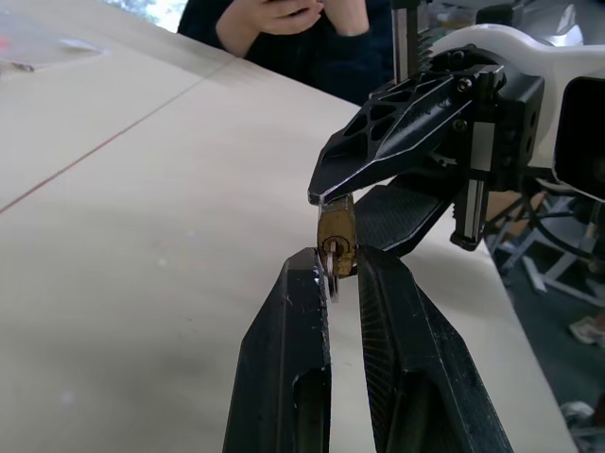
the point at column 428, row 13 range from camera (inches)	4.9
the point at column 161, row 118 range from camera (inches)	14.2
the point at column 393, row 239 range from camera (inches)	4.6
the point at column 241, row 82 range from camera (inches)	20.9
